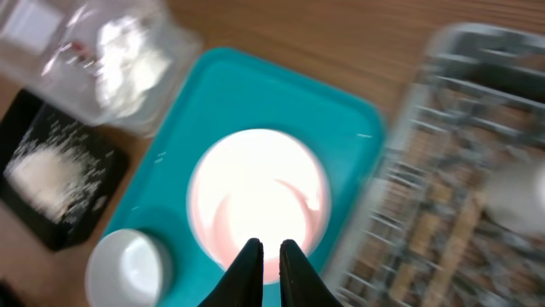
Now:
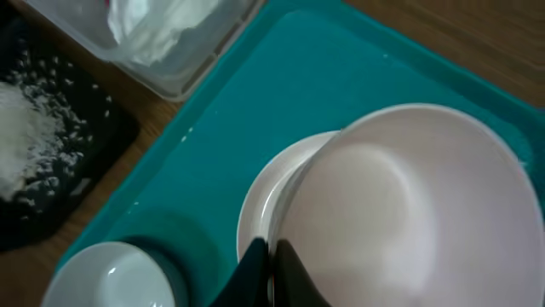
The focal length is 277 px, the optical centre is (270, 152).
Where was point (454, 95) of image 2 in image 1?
[318, 99]
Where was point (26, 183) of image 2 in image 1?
[68, 208]
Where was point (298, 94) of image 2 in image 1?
[223, 117]
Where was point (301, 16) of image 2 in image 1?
[219, 64]
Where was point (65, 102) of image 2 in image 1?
[85, 150]
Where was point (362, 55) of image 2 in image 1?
[259, 83]
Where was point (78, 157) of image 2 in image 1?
[98, 184]
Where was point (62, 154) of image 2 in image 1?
[88, 184]
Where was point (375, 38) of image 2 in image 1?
[265, 70]
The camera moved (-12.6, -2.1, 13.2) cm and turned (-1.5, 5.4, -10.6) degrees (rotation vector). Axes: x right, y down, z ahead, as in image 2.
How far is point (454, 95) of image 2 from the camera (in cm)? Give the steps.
Match in image 1: (318, 99)
Lens distortion: small
With the camera's turn undone = (318, 99) rotated by (1.5, -5.4, 10.6) degrees = (301, 100)
Parallax in x = 301 - 454 = -153 px
Pixels from centre = 301 - 270 = 31 px
Depth = (focal length · move right - pixels from centre · move ahead) / parallax = (277 · (-12.6) - 31 · 13.2) / (-153) = (-3490.2 - 409.2) / (-153) = -3899.4 / (-153) = 25.5 cm
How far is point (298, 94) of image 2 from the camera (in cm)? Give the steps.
Match in image 1: (223, 117)
Lens distortion: small
With the camera's turn undone = (223, 117) rotated by (1.5, -5.4, 10.6) degrees = (204, 98)
Parallax in x = 204 - 298 = -94 px
Pixels from centre = 204 - 270 = -66 px
Depth = (focal length · move right - pixels from centre · move ahead) / parallax = (277 · (-12.6) - (-66) · 13.2) / (-94) = (-3490.2 - (-871.2)) / (-94) = -2619 / (-94) = 27.9 cm
